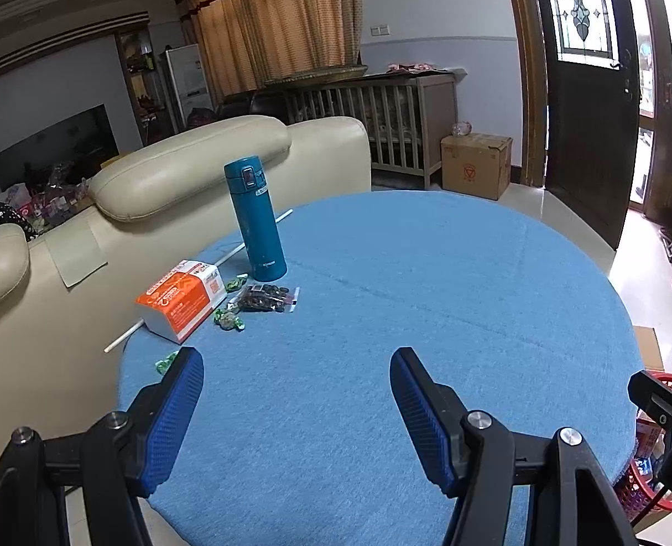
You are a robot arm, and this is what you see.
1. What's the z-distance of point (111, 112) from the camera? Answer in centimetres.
320.8 centimetres from the camera.
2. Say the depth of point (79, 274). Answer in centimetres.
Approximately 53.8 centimetres.
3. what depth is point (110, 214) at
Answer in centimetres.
57.8 centimetres or so.
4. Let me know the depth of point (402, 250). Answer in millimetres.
Close to 633 millimetres.
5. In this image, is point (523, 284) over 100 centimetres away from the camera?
No.
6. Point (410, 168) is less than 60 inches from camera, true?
No.
